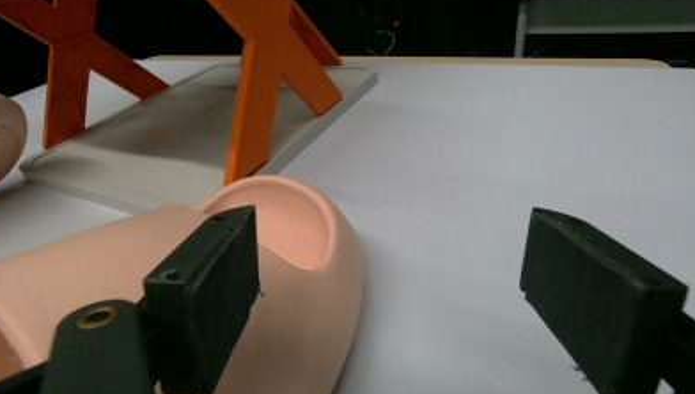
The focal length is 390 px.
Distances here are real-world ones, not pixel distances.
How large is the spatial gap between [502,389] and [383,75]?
334 mm

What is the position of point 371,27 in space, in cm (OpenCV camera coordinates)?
(12.0, -84.3, 191.9)

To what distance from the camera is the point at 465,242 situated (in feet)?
0.652

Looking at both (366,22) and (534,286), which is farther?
(366,22)

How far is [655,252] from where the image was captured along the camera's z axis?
17.5 centimetres

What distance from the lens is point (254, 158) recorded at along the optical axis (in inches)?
10.08

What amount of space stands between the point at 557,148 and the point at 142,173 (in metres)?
0.299

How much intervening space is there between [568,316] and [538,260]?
0.049ft

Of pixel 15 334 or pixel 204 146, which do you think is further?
pixel 204 146

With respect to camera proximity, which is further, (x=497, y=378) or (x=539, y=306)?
(x=497, y=378)

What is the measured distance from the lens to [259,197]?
0.195m

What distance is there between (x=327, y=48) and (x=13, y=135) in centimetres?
28.5

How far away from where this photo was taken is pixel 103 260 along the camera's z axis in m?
0.111

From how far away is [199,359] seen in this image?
0.211 feet

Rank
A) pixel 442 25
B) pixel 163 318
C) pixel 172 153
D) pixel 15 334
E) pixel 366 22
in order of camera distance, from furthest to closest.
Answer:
pixel 366 22 > pixel 442 25 > pixel 172 153 > pixel 15 334 > pixel 163 318

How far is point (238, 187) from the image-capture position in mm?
198

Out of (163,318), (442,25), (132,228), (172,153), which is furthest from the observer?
(442,25)

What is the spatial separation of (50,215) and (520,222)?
32.1cm

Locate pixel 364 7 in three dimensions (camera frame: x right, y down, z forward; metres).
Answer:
(0.079, -0.877, 1.790)

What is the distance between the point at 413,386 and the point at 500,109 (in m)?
0.238

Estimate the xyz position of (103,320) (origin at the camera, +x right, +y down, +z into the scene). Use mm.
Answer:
(-38, 19, 60)

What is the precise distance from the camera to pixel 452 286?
0.177 meters

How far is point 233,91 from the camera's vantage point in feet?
1.353
